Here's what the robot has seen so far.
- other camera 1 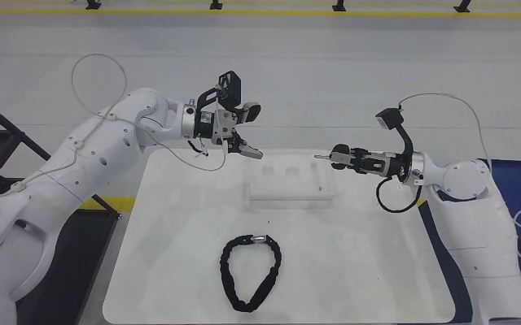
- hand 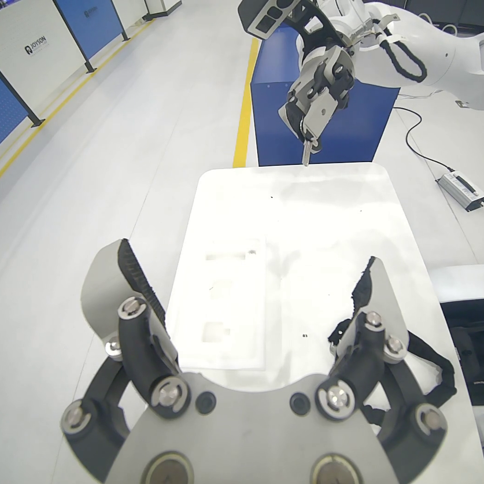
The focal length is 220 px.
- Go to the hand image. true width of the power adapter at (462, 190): 14.1 cm
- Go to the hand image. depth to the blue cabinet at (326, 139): 70.4 cm
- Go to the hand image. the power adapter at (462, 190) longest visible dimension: 28.8 cm
